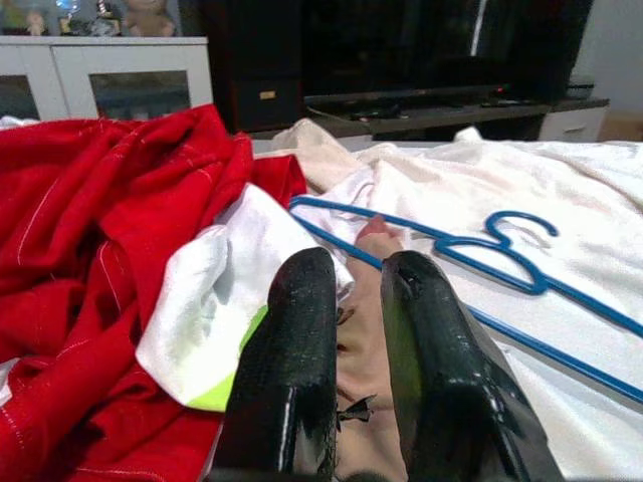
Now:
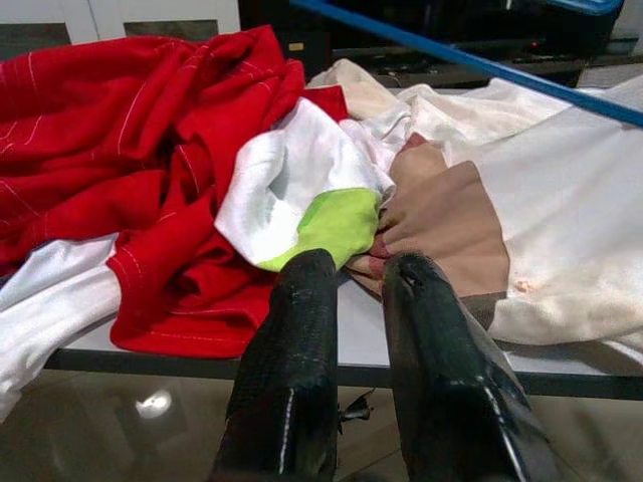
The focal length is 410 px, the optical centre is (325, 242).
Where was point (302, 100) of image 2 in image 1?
[249, 187]
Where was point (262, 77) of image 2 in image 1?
[203, 164]
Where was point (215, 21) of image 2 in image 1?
[185, 72]
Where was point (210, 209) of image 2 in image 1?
[130, 335]
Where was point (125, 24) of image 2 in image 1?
[90, 76]
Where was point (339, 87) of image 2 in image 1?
[295, 157]
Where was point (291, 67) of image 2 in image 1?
[239, 147]
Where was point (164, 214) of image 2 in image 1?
[71, 343]
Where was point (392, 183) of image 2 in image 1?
[350, 278]
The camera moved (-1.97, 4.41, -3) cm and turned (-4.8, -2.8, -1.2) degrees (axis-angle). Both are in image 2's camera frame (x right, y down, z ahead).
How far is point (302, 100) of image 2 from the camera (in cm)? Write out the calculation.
Match in image 1: (249, 187)
Lens distortion: small
Corrected for the turn = (249, 187) rotated by (4.8, 2.8, 1.2) degrees = (270, 151)
Disparity in y = 151 - 100 = 51 px
Pixels from centre = 151 - 242 = -91 px
Depth = (focal length * move down - pixels from centre * move ahead) / disparity = (410 * 4.41 - (-91) * (-3)) / 51 = (1808.1 - 273) / 51 = 1535.1 / 51 = 30.1 cm
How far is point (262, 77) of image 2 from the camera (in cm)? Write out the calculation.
Match in image 1: (203, 164)
Lens distortion: small
Corrected for the turn = (203, 164) rotated by (4.8, 2.8, 1.2) degrees = (224, 127)
Disparity in y = 127 - 77 = 50 px
Pixels from centre = 127 - 242 = -115 px
Depth = (focal length * move down - pixels from centre * move ahead) / disparity = (410 * 4.41 - (-115) * (-3)) / 50 = (1808.1 - 345) / 50 = 1463.1 / 50 = 29.3 cm
